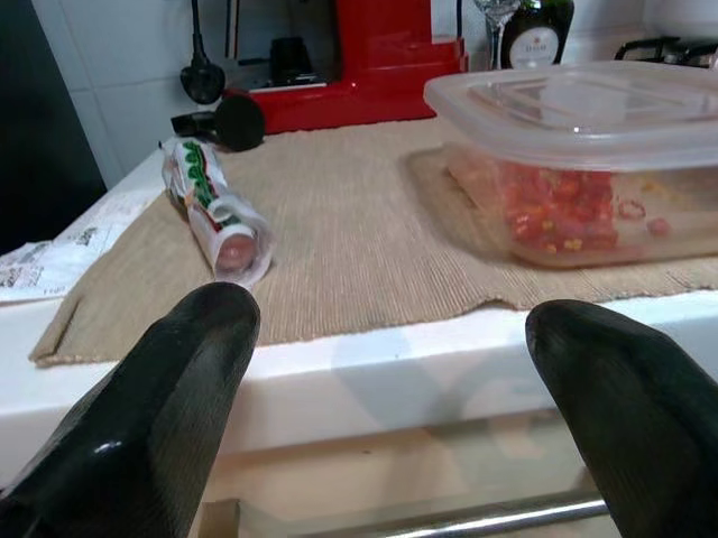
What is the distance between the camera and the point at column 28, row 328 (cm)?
around 19.6 centimetres
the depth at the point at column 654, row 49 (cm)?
around 51.5 centimetres
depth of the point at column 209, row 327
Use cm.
around 7.9 centimetres
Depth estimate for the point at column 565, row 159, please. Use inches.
around 6.0 inches
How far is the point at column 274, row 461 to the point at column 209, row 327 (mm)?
around 126 millimetres
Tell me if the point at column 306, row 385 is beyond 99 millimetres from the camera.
yes
